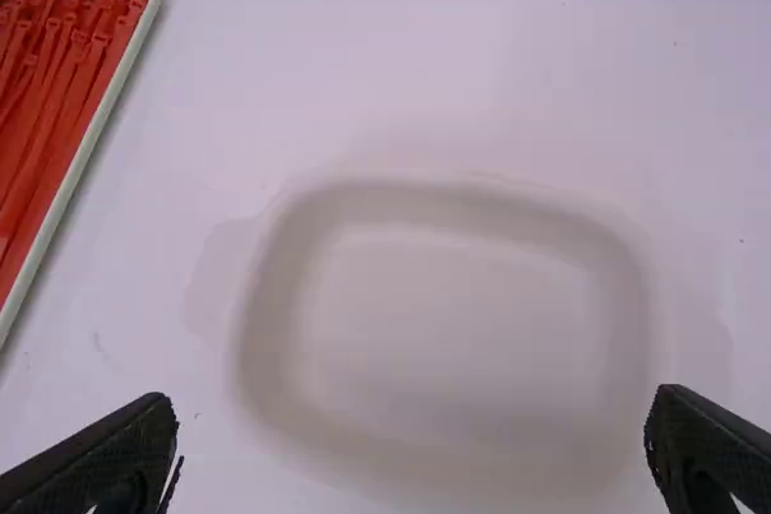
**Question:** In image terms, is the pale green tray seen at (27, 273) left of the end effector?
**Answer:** Yes

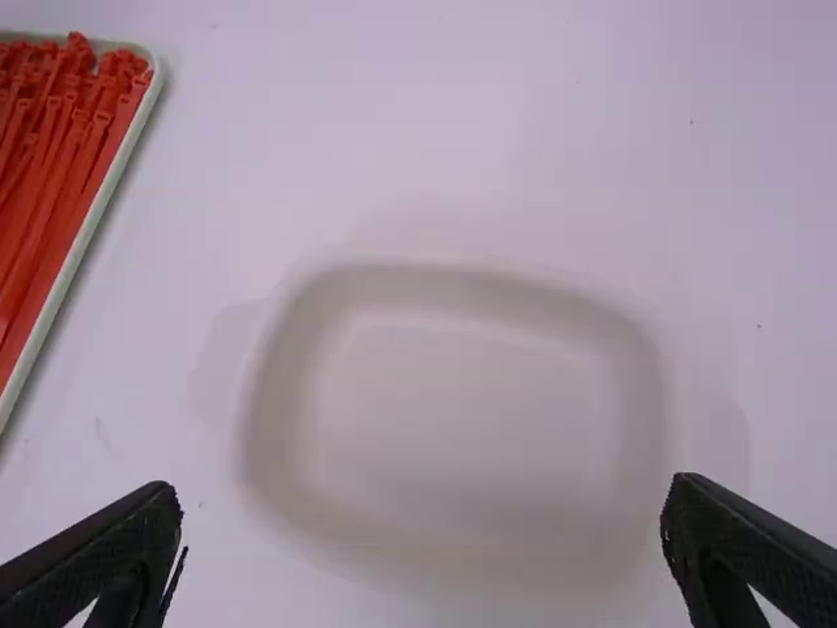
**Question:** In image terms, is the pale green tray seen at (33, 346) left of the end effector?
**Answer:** Yes

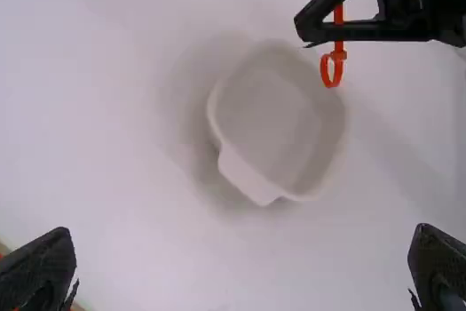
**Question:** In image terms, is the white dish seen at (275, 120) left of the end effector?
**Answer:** No

